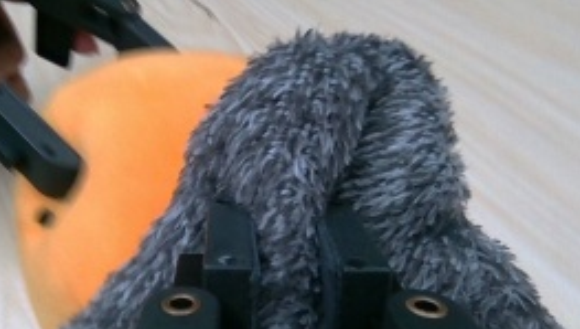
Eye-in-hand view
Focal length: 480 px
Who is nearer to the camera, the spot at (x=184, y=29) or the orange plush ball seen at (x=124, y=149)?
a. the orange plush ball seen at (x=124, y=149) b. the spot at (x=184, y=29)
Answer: a
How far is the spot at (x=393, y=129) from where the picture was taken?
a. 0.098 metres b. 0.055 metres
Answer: a
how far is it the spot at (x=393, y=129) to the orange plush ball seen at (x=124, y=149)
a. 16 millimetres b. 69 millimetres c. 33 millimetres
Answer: b
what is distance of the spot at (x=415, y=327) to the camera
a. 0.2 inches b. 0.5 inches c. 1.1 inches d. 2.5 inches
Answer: d
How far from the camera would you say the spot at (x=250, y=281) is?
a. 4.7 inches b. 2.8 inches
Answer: b
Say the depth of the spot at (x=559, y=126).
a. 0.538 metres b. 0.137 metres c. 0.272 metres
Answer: c
